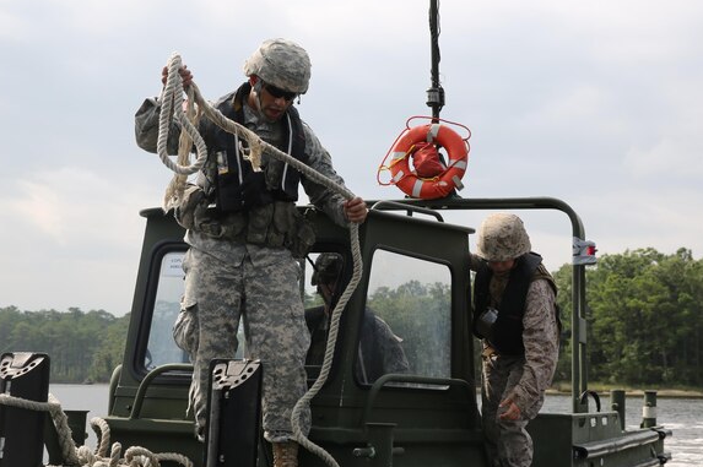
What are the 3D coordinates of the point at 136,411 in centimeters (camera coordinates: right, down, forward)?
(-114, 94, 555)

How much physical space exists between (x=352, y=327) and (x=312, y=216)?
2.09ft

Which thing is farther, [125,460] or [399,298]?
[399,298]

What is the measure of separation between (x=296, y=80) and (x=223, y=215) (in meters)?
0.71

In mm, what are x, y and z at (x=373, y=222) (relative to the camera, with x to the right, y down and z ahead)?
(114, -57, 5360)

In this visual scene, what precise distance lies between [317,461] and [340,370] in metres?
0.47

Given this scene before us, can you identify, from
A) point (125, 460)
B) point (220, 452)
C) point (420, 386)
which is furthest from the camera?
point (420, 386)

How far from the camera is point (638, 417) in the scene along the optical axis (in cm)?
3230

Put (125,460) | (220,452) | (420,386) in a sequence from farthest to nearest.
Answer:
(420,386) → (125,460) → (220,452)

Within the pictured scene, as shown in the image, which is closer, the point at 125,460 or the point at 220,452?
the point at 220,452

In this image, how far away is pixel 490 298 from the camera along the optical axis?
5819 mm

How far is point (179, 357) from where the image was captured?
19.2 ft

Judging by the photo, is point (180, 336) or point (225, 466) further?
point (180, 336)

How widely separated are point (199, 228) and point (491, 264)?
1.65 meters

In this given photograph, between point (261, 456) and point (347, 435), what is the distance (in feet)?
1.37

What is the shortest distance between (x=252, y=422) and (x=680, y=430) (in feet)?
86.2

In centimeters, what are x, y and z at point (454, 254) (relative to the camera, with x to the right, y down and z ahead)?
(58, 12, 587)

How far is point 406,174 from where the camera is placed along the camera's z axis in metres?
7.38

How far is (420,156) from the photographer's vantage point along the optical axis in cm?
741

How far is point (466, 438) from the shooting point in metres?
5.60

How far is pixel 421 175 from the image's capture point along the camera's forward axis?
731cm

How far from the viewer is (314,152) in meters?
5.11

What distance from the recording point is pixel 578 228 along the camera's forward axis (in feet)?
22.2
